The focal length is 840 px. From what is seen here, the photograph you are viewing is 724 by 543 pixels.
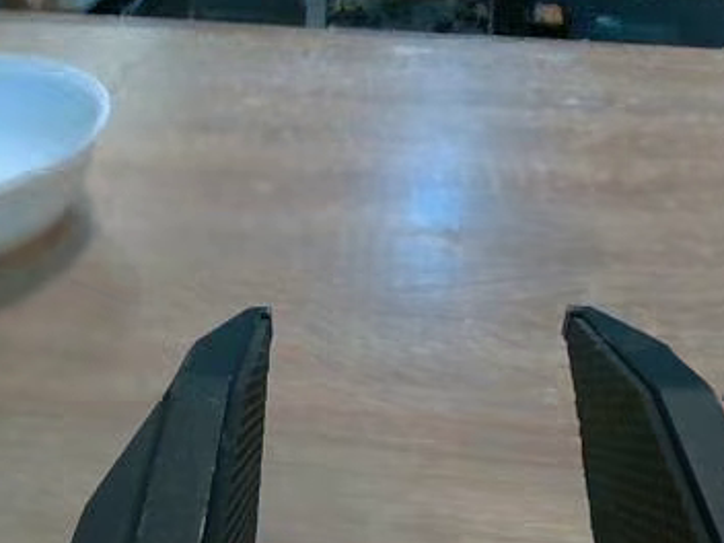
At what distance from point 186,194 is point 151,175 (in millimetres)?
28

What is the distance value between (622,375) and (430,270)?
0.259 meters

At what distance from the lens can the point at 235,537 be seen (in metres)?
0.078

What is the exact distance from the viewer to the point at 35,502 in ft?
0.787

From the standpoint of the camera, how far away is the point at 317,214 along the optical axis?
0.388 metres

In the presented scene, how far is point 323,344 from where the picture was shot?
1.009 feet

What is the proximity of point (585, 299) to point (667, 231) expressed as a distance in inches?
3.06

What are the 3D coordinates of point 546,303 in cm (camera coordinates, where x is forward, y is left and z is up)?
(33.5, -7.3, -1.2)

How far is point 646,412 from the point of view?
0.281ft

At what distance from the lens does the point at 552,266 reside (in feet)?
1.180

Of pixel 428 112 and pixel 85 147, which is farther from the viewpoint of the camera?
pixel 428 112

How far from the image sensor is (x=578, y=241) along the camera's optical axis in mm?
377

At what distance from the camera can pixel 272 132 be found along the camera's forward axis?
461 millimetres

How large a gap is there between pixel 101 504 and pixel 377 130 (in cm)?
40.9

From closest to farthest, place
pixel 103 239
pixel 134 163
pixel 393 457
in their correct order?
pixel 393 457, pixel 103 239, pixel 134 163

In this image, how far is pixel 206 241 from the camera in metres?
0.362

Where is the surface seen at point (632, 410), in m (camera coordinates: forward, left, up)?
(0.090, -0.028, -0.014)

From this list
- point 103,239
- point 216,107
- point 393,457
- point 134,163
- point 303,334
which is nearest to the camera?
point 393,457

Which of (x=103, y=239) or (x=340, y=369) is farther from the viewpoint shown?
(x=103, y=239)

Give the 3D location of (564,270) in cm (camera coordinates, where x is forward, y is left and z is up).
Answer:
(35.7, -8.5, 0.1)

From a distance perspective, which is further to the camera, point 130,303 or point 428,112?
point 428,112

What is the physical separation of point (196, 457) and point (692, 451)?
4.6 cm
